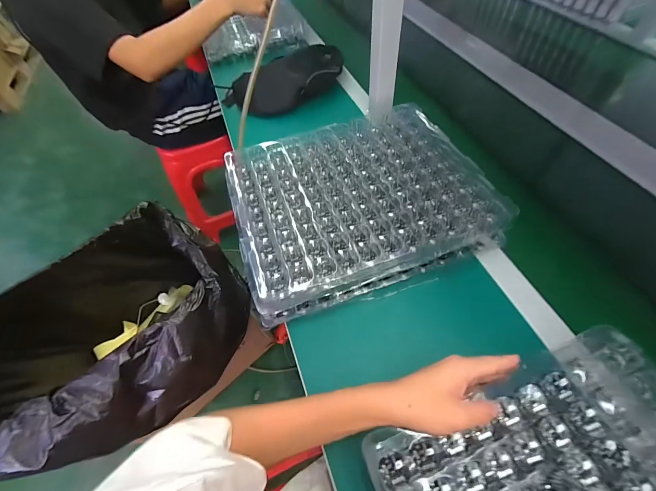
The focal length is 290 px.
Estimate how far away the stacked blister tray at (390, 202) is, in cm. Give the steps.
Endpoints: (251, 295), (513, 203)
True size ≈ 45.4 cm
Size in pixels = √((513 - 251)² + (295 - 203)²) = 278 px
Depth = focal length × true size / size in pixels = 290 × 45.4 / 278 = 47.4 cm
